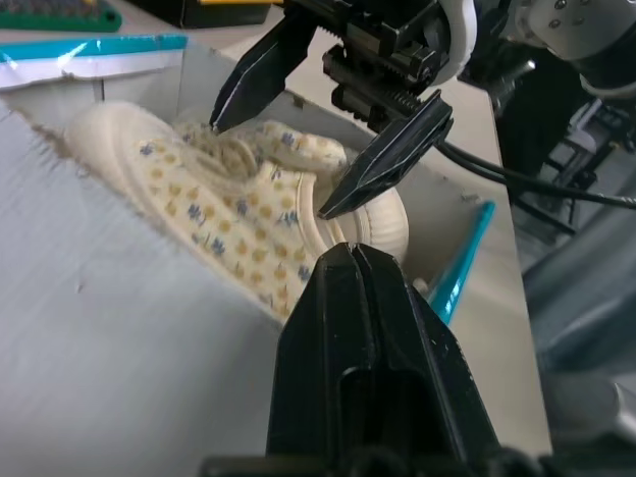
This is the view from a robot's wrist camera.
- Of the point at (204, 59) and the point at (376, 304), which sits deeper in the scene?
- the point at (204, 59)
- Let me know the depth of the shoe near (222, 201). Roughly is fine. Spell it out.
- one hundred fifty-seven millimetres
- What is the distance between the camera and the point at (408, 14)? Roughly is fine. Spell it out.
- one hundred fifty-seven millimetres
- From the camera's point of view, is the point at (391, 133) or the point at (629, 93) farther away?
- the point at (629, 93)
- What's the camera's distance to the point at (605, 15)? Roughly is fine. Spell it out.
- two hundred six millimetres
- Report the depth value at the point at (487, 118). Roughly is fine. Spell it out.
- six hundred fifty-eight millimetres
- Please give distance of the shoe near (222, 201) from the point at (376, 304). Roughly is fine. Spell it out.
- one hundred five millimetres
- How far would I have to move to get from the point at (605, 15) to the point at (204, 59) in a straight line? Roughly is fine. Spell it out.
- two hundred twenty-five millimetres
